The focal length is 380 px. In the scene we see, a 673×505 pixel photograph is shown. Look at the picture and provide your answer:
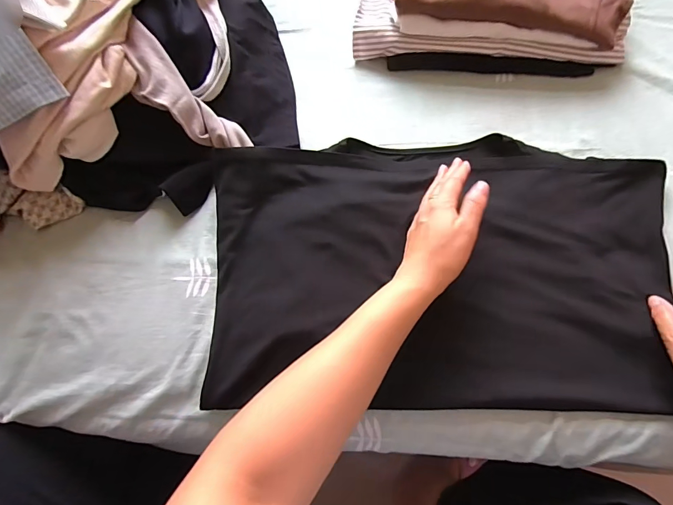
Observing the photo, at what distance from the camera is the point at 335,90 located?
51.4 cm

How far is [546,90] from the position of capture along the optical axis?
49.4cm

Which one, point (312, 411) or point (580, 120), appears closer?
point (312, 411)

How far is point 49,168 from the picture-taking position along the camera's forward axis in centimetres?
43.7

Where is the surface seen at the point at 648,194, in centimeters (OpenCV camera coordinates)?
(35.2, -6.5, 40.9)

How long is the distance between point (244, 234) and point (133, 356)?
0.172 m

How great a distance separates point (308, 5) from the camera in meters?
0.578

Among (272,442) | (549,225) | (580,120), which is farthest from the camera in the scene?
(580,120)

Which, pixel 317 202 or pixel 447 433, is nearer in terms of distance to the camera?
pixel 447 433

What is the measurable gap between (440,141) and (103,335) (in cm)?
44.6

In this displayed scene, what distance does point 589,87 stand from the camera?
1.607 ft

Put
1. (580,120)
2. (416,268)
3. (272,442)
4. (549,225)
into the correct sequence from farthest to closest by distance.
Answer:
1. (580,120)
2. (549,225)
3. (416,268)
4. (272,442)

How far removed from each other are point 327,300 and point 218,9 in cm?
39.7

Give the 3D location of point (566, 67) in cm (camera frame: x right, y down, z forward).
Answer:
(31.0, -24.9, 49.3)

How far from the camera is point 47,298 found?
1.424 feet

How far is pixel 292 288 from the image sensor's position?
1.308ft

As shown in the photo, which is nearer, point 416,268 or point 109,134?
point 416,268

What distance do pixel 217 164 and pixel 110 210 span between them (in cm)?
15.1

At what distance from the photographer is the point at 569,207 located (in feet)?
1.345

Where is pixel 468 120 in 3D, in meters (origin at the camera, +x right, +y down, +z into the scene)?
(0.170, -0.168, 0.476)

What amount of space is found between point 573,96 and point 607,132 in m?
0.066

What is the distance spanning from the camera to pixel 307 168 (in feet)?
1.475

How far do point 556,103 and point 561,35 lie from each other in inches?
3.28
